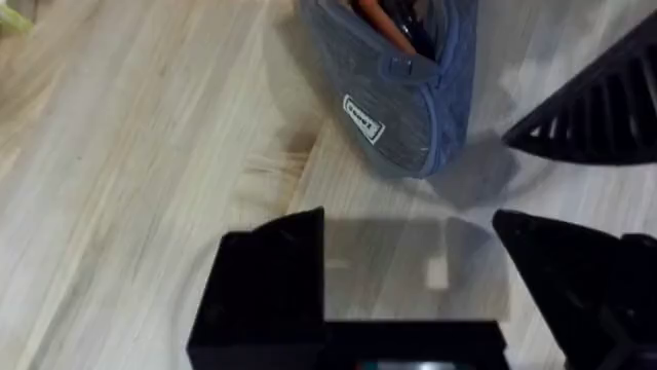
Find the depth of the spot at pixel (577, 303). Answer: approx. 14.4 centimeters
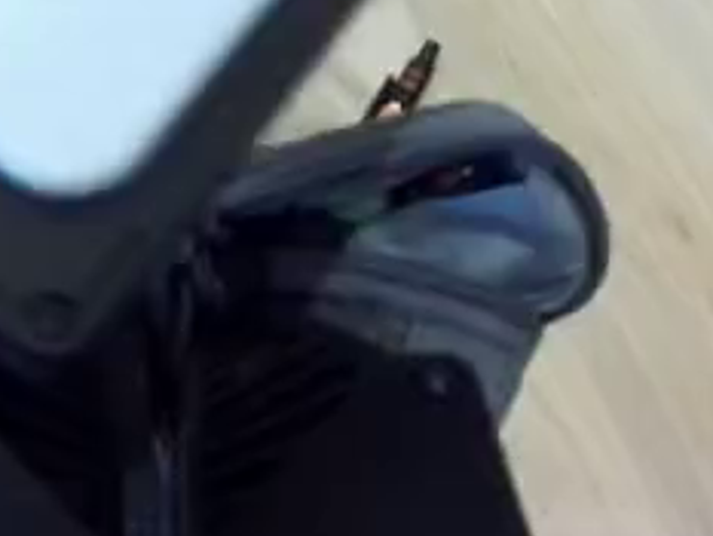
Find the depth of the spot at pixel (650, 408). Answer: approx. 40.5 centimeters
